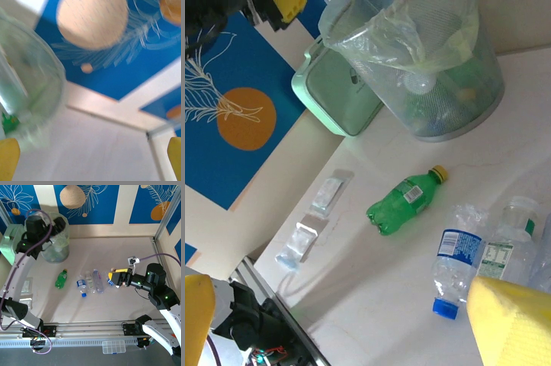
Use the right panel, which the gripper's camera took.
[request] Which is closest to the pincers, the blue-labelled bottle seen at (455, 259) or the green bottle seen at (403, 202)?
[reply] The blue-labelled bottle
